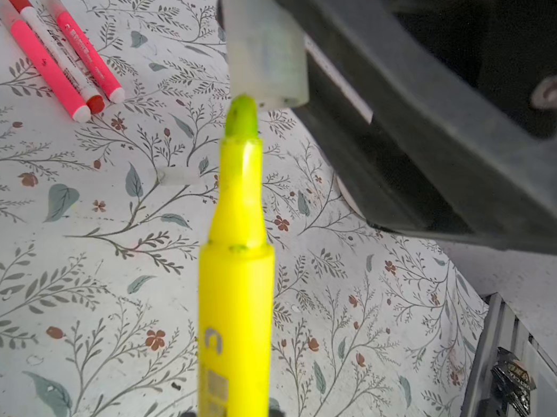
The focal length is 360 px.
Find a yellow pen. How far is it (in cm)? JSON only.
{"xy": [237, 255], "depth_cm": 6.3}
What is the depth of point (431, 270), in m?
0.485
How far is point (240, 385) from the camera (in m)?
0.066
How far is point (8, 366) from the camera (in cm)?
19.6
